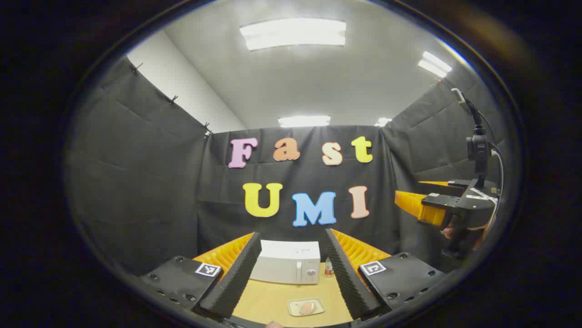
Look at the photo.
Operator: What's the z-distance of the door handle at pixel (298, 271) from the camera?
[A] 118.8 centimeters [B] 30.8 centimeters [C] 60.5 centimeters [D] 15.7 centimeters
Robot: C
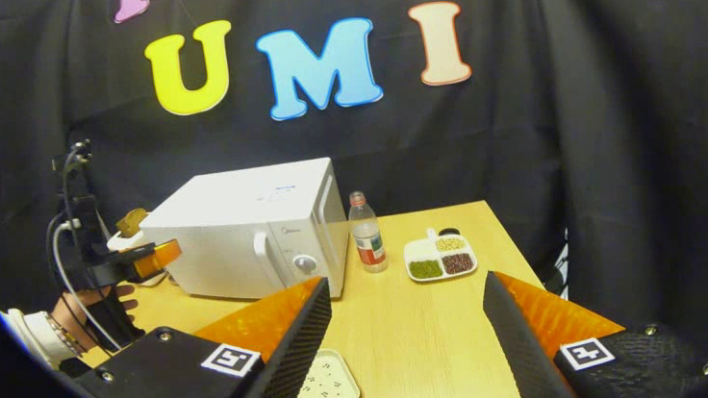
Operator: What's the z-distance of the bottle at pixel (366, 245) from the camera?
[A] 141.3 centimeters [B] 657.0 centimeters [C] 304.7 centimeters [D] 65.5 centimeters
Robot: D
